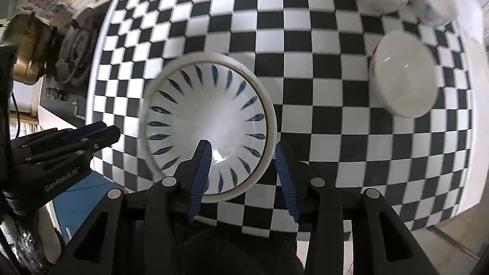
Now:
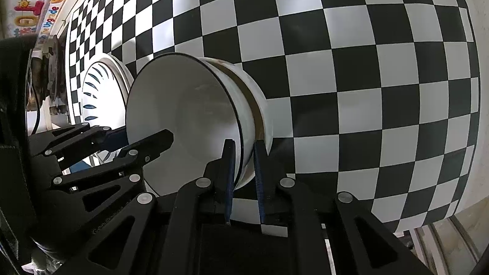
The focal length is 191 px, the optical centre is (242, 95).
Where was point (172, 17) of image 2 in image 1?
[311, 52]
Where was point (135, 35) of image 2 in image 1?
[255, 52]
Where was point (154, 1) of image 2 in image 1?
[286, 27]
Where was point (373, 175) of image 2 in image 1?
[421, 183]
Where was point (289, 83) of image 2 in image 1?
[393, 125]
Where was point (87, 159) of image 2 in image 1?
[96, 165]
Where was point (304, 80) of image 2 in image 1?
[400, 124]
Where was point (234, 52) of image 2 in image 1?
[365, 99]
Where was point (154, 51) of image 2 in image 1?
[286, 76]
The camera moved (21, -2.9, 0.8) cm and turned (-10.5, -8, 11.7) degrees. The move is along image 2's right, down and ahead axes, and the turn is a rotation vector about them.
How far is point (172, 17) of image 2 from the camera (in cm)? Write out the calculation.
Match in image 1: (311, 52)
Lens distortion: too large to triangulate
Depth by eye ≈ 22.4 cm
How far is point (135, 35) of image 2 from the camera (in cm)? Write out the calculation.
Match in image 1: (255, 52)
Lens distortion: too large to triangulate
Depth by eye ≈ 25.9 cm
